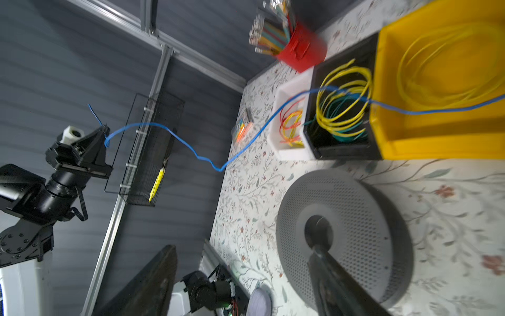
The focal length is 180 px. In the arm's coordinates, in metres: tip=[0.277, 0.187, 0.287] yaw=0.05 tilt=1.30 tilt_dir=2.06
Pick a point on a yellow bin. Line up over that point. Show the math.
Yellow bin: pixel (451, 139)
Spot straight below the gripper: (428, 268)
Error right in the picture ~ 0.088 m
Error up in the picture ~ 0.112 m
Picture right, in the arm's axes = (cos(yaw), sin(yaw)) = (cos(0.05), sin(0.05)) = (0.999, 0.050)
Picture up, in the arm's axes = (-sin(yaw), cos(yaw)) = (-0.050, 0.999)
Move = error right * picture right + error up * picture up = 0.088 * (0.999, 0.050) + 0.112 * (-0.050, 0.999) = (0.082, 0.116) m
New position = tip + move = (0.277, 0.187) + (0.082, 0.116) = (0.359, 0.303) m
Distance to move = sqrt(0.082**2 + 0.116**2) = 0.142 m
Lined up before the move (within 0.02 m)? 0.142 >= 0.02, so no
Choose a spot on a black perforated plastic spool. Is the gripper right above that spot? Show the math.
Black perforated plastic spool: pixel (327, 194)
Spot straight below the gripper: (428, 268)
Error right in the picture ~ -0.065 m
Error up in the picture ~ 0.099 m
Picture right, in the arm's axes = (cos(yaw), sin(yaw)) = (cos(0.05), sin(0.05)) = (0.999, 0.050)
Picture up, in the arm's axes = (-sin(yaw), cos(yaw)) = (-0.050, 0.999)
Move = error right * picture right + error up * picture up = -0.065 * (0.999, 0.050) + 0.099 * (-0.050, 0.999) = (-0.070, 0.096) m
New position = tip + move = (0.277, 0.187) + (-0.070, 0.096) = (0.207, 0.283) m
Distance to move = sqrt((-0.070)**2 + 0.096**2) = 0.119 m
Lined up (within 0.02 m)? 0.119 >= 0.02, so no
